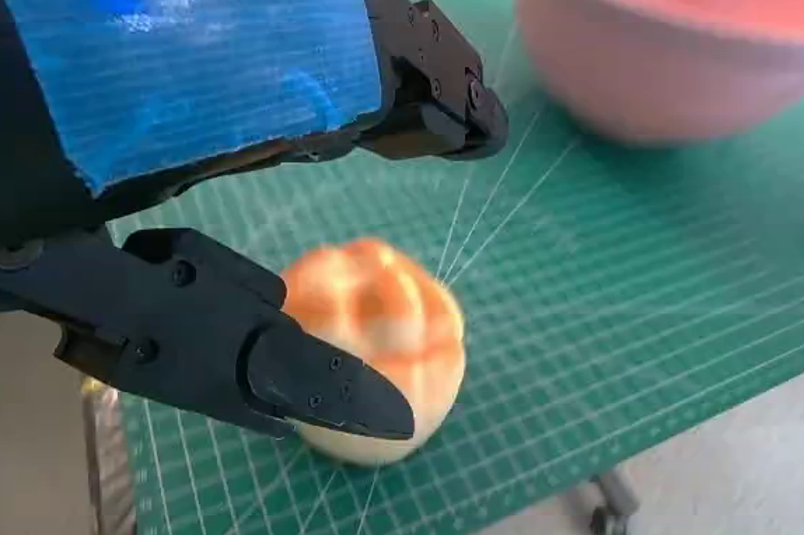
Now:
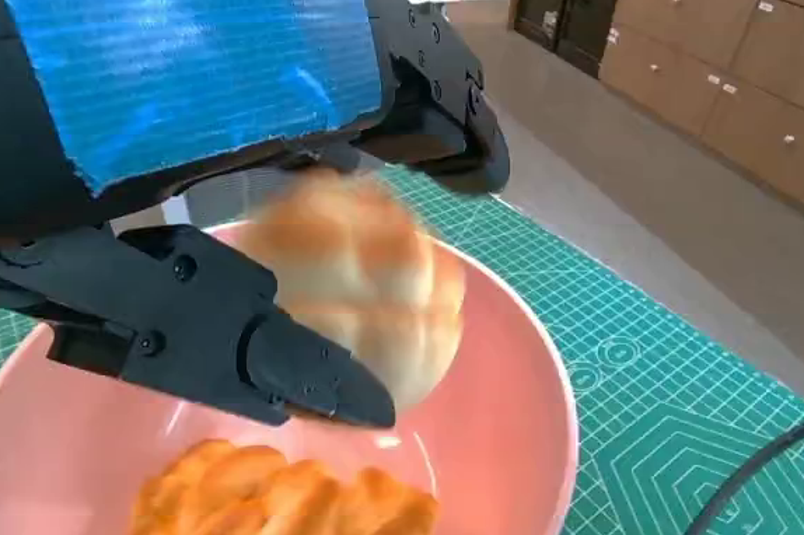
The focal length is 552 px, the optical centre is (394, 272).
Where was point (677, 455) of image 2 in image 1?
out of view
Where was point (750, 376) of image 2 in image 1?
out of view
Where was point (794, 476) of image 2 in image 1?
out of view
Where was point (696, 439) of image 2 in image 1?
out of view
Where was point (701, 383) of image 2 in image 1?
out of view
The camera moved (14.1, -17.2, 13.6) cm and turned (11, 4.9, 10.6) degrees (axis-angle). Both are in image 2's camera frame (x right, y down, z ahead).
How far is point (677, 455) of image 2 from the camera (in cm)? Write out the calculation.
Same point in image 1: out of view, so can't triangulate
Depth ≈ 27.8 cm
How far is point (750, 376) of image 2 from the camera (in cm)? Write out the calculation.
Same point in image 1: out of view, so can't triangulate
Depth ≈ 32.1 cm
